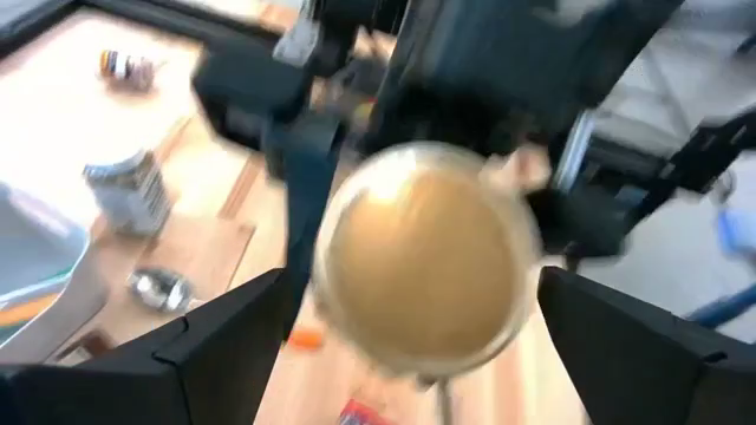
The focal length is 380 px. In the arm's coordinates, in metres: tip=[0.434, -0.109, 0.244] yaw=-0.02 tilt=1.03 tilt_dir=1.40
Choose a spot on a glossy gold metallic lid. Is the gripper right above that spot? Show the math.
Glossy gold metallic lid: pixel (427, 257)
Spot straight below the gripper: (416, 282)
Error right in the image ~ -0.001 m
Error up in the image ~ 0.001 m
Image right, in the arm's axes = (cos(yaw), sin(yaw)) = (cos(-0.02), sin(-0.02)) = (1.000, -0.020)
Image up, in the arm's axes = (-sin(yaw), cos(yaw)) = (0.020, 1.000)
Move = error right * image right + error up * image up = -0.001 * (1.000, -0.020) + 0.001 * (0.020, 1.000) = (-0.001, 0.001) m
Target = tip + move = (0.434, -0.109) + (-0.001, 0.001) = (0.433, -0.108) m
Distance to move = sqrt((-0.001)**2 + 0.001**2) = 0.001 m
Lined up (within 0.02 m)? 0.001 < 0.02, so yes
